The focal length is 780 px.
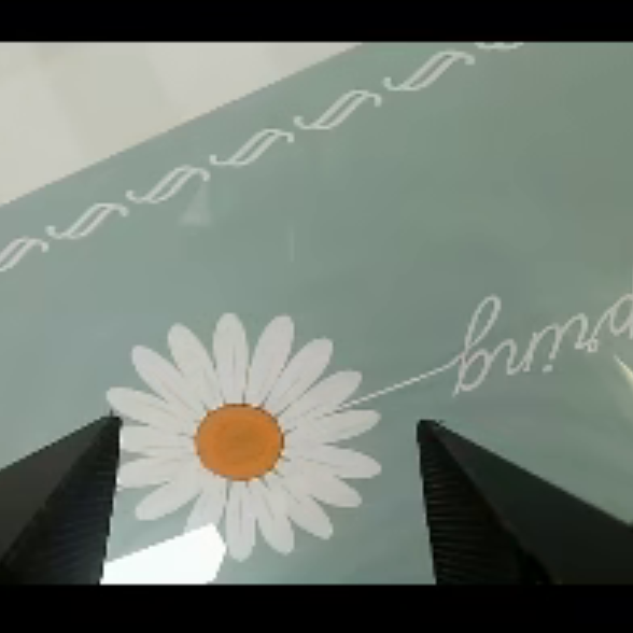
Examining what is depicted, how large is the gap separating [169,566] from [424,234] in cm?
19.1

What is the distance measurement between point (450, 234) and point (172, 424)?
14.1cm

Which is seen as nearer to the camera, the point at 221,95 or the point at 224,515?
the point at 221,95

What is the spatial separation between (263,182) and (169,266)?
5.0cm

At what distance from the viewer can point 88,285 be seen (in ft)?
1.009

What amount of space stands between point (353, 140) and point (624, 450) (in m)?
0.181

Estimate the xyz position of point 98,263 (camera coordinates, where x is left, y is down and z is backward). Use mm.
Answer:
(87, -21, -305)

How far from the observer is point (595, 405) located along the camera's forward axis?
336 millimetres

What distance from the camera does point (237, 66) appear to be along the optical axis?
282 mm

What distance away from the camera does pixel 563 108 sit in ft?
0.961

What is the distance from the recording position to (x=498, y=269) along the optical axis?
1.029ft

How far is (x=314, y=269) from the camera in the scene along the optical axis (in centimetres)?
31.0

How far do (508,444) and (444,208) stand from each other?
110mm

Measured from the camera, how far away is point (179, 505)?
344 mm

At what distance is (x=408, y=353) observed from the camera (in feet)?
1.064

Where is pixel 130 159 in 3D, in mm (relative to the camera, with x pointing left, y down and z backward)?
(70, -59, -292)

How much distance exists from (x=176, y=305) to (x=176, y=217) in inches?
1.42

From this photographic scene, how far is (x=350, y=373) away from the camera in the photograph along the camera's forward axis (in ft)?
1.069

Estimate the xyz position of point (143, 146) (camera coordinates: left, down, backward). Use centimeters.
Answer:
(6.5, -6.4, -29.0)
